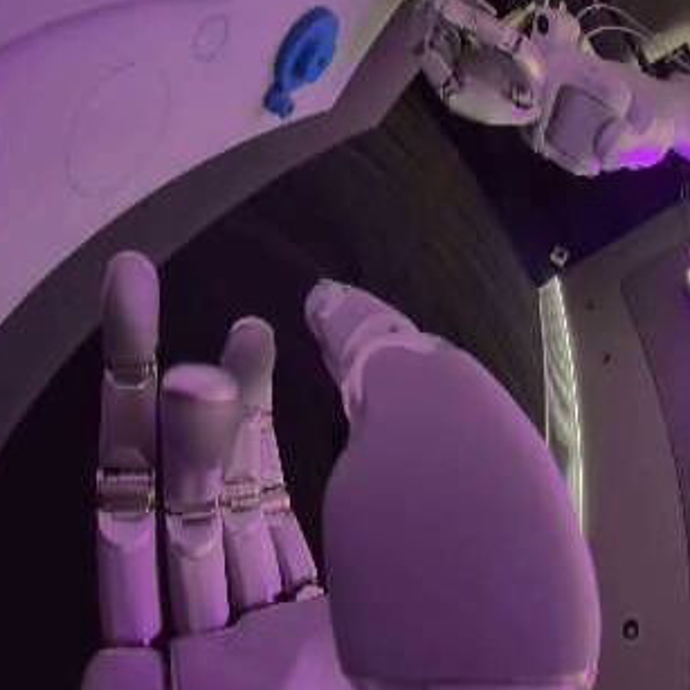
**Depth-wise, the point at <88, 286> or the point at <257, 113>: which comes first?
[A] the point at <88, 286>
[B] the point at <257, 113>**
[A]

**Depth estimate for the point at <176, 239>, please.
[A] 27.8 cm
[B] 44.5 cm
[C] 71.3 cm**
[A]

**Which is closer to where the photo was taken from, the point at <207, 109> or the point at <549, 214>?
[A] the point at <549, 214>
[B] the point at <207, 109>**
[B]

**How far is the point at <185, 111> from me, looking through this camera?
[A] 15.7 cm
[B] 72.2 cm
[C] 33.7 cm
[D] 154.9 cm**
[A]

